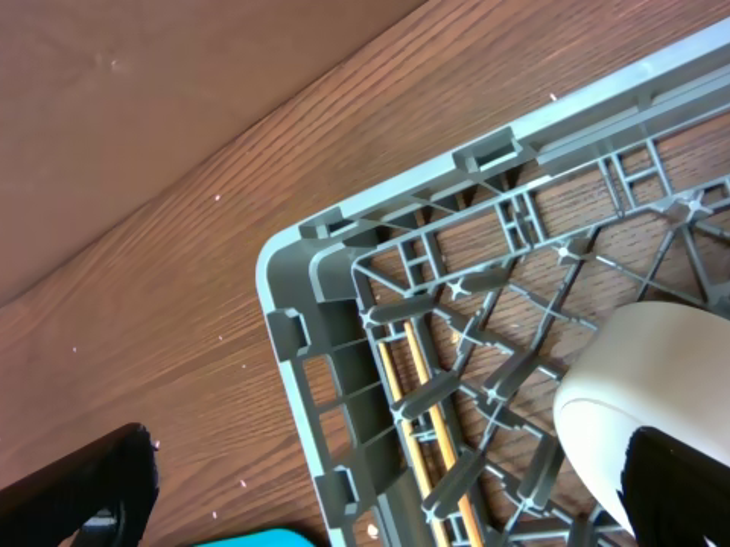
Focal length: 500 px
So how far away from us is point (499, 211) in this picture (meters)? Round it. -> 0.31
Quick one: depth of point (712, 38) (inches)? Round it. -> 7
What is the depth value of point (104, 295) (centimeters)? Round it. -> 54
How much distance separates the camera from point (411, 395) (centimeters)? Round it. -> 31
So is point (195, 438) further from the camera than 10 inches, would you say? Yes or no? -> yes
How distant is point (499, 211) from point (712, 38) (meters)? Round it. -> 0.15
